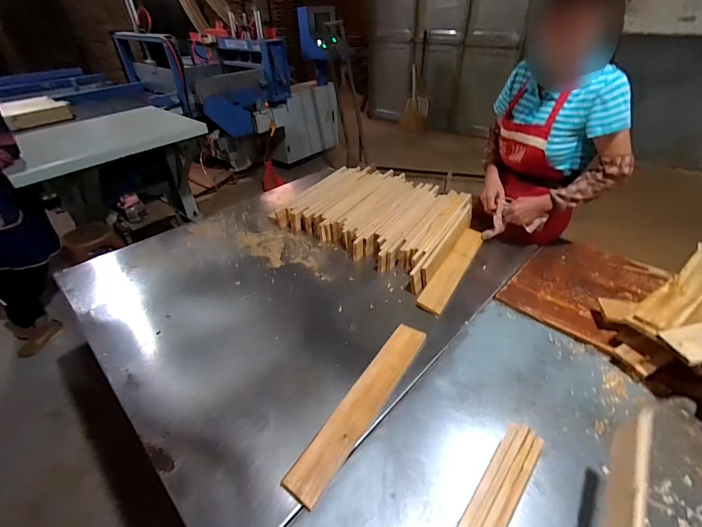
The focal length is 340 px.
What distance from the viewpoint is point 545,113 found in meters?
1.023

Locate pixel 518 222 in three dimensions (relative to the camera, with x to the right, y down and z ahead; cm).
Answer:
(58.0, -14.4, 118.7)

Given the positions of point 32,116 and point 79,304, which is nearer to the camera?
point 79,304

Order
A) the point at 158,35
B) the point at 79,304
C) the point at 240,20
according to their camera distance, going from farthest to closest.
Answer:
the point at 240,20, the point at 158,35, the point at 79,304

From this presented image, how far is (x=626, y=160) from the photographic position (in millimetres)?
978

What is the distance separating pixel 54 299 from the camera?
155.7cm

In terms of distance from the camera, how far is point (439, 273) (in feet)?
3.645

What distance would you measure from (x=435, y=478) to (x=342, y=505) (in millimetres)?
188

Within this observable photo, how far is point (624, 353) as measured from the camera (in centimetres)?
82.9

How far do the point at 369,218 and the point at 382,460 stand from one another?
32.55 inches

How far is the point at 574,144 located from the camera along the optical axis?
1027 mm

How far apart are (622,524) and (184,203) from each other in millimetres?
2282

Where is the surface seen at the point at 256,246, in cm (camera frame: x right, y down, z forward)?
(-34.9, -6.4, 125.6)

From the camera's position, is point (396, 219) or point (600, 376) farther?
point (396, 219)

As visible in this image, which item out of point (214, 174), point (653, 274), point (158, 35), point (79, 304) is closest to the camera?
point (79, 304)

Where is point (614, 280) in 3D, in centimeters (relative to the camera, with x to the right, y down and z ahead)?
(82.8, 5.5, 107.5)

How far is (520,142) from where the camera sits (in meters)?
1.101

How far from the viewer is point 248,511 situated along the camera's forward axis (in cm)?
62.4

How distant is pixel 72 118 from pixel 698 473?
2.246 m

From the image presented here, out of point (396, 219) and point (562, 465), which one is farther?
point (396, 219)

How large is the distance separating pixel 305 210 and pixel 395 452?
0.908m

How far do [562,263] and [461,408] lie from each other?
2.242 ft

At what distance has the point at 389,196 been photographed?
1.437m
